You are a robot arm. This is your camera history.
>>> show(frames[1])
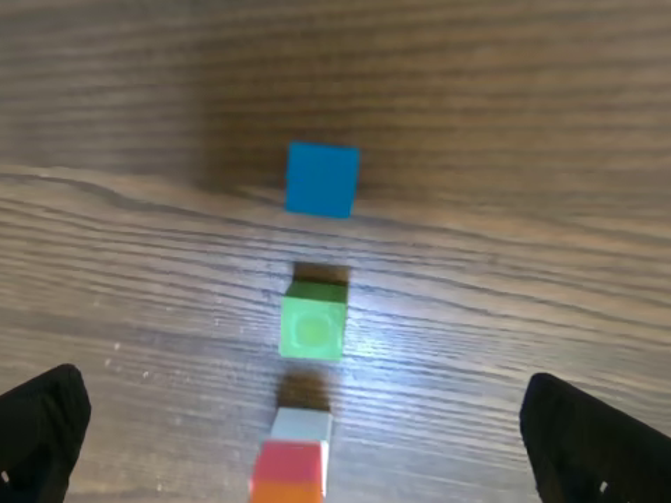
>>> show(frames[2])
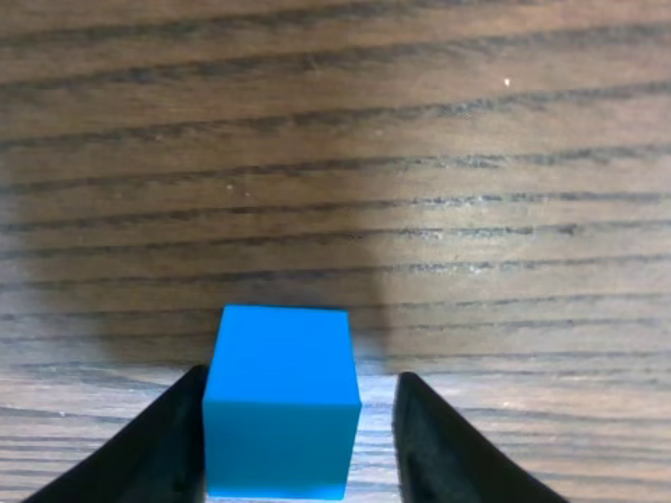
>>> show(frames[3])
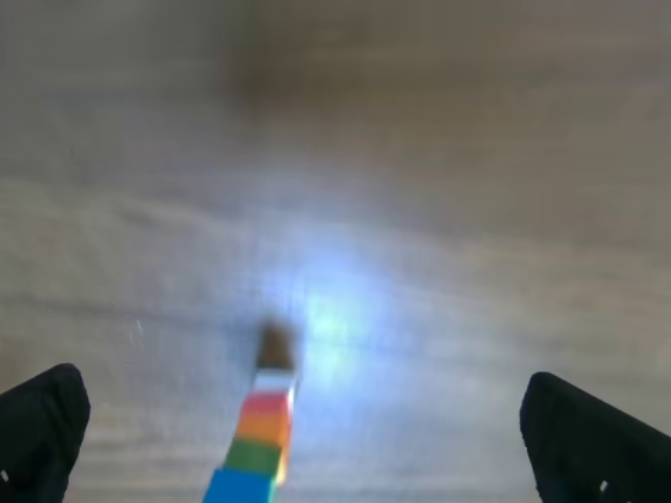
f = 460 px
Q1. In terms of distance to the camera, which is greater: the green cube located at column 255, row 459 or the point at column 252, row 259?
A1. point at column 252, row 259

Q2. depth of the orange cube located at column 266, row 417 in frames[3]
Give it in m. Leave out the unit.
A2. 0.25

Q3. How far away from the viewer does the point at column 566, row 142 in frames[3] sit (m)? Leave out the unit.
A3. 0.29

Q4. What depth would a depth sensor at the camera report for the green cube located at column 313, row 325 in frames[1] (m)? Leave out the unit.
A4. 0.19

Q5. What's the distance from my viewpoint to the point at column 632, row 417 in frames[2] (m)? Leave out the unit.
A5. 0.12

